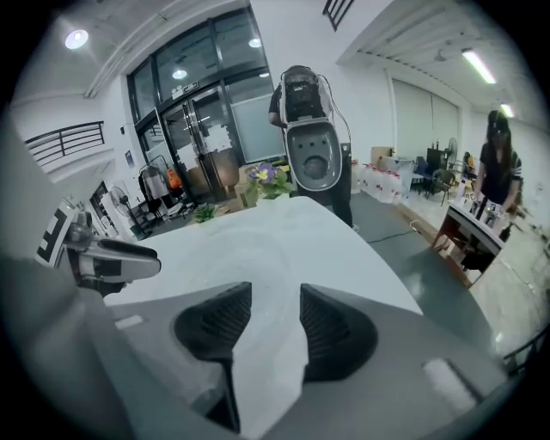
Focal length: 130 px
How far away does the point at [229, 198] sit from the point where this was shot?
3.03 m
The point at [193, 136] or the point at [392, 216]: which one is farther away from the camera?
The point at [193, 136]
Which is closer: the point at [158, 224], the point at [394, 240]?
The point at [394, 240]
